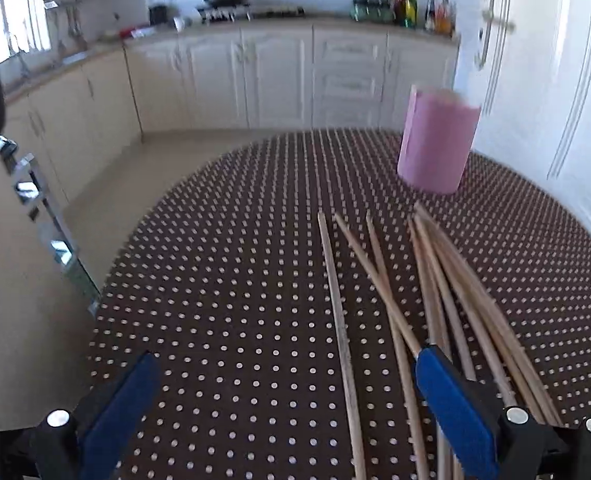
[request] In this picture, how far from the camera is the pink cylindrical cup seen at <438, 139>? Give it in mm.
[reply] Around 294 mm.
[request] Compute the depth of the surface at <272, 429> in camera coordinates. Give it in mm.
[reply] Around 150 mm.
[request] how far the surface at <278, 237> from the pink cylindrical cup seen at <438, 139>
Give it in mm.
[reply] Around 191 mm.
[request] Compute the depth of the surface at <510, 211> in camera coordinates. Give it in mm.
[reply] Around 299 mm.
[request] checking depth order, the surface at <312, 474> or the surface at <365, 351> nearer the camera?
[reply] The surface at <312, 474>.
